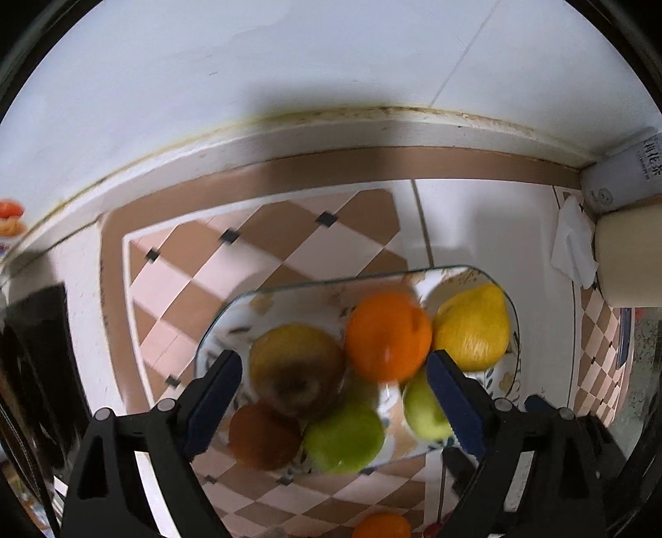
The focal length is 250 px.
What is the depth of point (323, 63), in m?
0.113
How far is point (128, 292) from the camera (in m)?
0.188
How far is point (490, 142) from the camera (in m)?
0.202
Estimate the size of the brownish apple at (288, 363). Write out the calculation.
Physical size ≈ 6.0 cm
Edges: (252, 344), (337, 391)
Apparent size = √((337 − 252)² + (391 − 344)²) = 97 px
